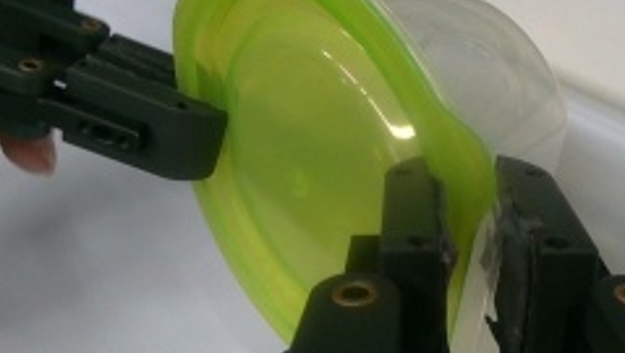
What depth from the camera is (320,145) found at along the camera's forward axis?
0.13 metres

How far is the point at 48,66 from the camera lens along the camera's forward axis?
150mm

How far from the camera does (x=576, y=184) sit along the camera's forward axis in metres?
0.18

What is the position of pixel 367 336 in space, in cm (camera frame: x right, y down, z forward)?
(0.6, 1.7, 6.2)

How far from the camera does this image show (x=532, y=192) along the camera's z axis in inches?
3.38

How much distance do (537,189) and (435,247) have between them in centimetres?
2.5

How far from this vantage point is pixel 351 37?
0.11 m

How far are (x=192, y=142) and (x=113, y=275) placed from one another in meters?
0.11

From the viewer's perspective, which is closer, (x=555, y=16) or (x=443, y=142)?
(x=443, y=142)

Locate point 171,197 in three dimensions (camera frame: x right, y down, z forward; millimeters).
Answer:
(-58, 9, 254)

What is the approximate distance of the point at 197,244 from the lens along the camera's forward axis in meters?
0.23

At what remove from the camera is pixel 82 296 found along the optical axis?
0.793 ft

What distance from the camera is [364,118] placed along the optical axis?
0.12 meters

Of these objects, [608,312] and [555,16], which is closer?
[608,312]

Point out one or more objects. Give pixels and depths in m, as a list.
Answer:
- tub (312,129): 0.134 m

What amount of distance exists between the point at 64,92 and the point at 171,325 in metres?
0.10

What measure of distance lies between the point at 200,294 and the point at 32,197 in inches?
4.73
